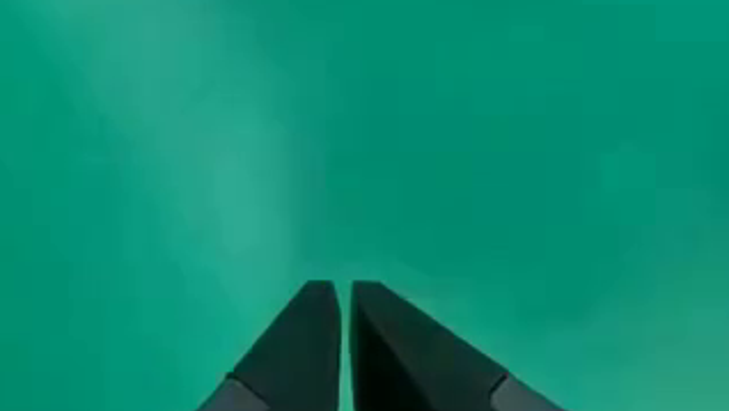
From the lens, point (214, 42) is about 0.227 m away.
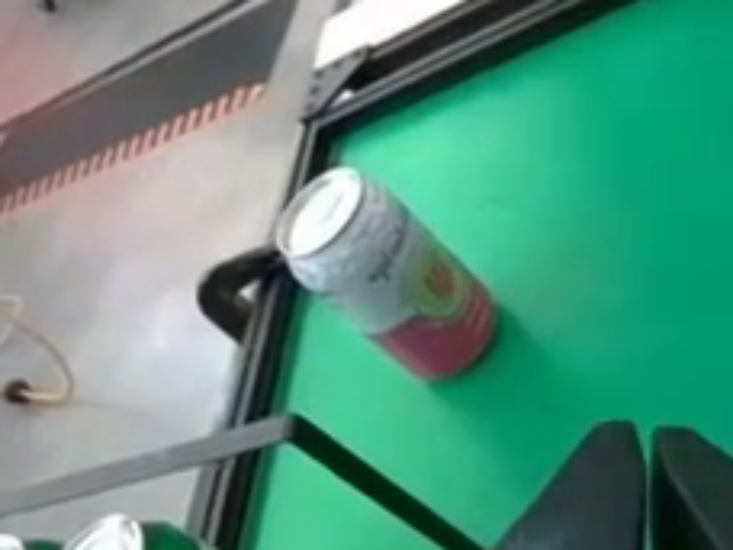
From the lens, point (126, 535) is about 0.400 m away.
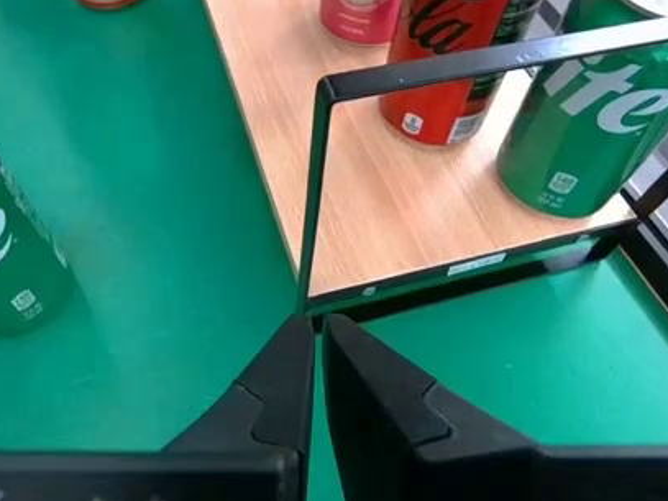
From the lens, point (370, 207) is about 0.303 m away.
